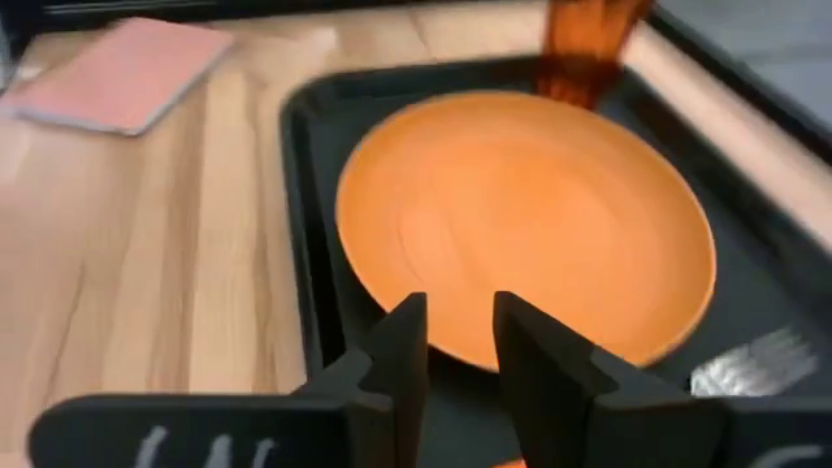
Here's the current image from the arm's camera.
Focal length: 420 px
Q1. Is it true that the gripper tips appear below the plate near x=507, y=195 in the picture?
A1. Yes.

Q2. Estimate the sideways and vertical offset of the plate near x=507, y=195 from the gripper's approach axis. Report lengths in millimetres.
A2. Right: 59 millimetres, down: 31 millimetres.

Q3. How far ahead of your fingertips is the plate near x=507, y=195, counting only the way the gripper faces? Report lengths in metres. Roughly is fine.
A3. 0.22 metres.

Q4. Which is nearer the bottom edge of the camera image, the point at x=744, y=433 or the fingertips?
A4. The point at x=744, y=433.

